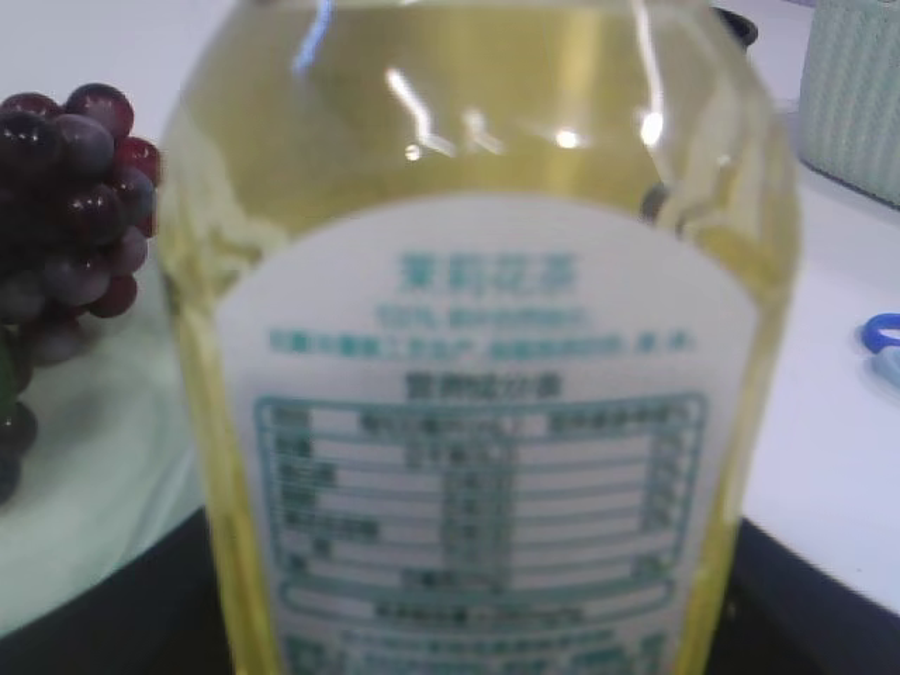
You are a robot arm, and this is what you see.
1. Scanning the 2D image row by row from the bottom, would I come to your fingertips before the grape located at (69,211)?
Yes
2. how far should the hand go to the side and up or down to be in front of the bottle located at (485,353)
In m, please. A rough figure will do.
Right 0.00 meters / up 0.05 meters
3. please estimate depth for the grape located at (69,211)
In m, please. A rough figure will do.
0.20 meters
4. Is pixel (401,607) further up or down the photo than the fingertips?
Down
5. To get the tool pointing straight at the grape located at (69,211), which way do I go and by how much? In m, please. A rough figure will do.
Left 0.11 meters / up 0.03 meters
